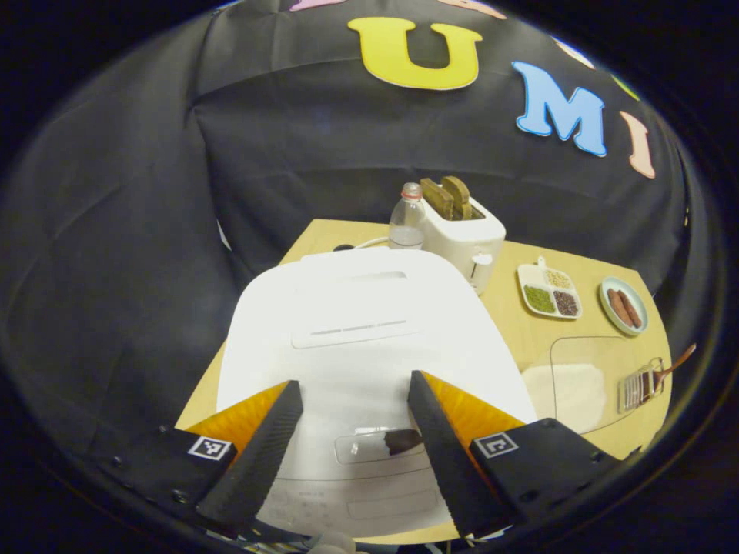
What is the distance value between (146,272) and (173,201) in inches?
9.92

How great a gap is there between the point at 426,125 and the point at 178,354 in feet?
3.616

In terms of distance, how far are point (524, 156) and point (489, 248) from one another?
1.378 feet

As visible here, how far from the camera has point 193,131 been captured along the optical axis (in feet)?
1.615

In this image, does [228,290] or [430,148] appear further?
[228,290]

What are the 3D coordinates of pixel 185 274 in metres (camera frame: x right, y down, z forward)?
(-0.590, -0.012, 0.629)

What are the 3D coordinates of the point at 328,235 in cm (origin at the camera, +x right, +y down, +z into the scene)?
(-11.6, -13.5, 68.0)

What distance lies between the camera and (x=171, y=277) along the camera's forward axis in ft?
1.895

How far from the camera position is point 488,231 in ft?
1.264

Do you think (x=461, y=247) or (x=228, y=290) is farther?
(x=228, y=290)

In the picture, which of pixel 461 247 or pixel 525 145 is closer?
pixel 461 247

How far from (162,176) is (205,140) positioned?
0.209 m

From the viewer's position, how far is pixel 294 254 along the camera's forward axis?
0.615 metres

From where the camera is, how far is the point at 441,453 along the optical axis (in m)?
0.083

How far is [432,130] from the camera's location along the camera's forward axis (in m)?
0.519

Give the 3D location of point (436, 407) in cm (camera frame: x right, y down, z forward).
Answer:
(3.8, 8.1, 11.4)

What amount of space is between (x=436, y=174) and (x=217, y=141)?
27.11 inches

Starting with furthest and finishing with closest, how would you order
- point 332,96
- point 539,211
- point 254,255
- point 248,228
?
point 254,255 → point 248,228 → point 539,211 → point 332,96

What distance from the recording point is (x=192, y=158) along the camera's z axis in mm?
537

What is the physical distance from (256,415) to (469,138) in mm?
730

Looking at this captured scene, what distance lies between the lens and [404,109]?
48.7 centimetres

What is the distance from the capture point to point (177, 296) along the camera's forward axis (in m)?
0.607

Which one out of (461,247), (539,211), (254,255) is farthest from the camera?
(254,255)
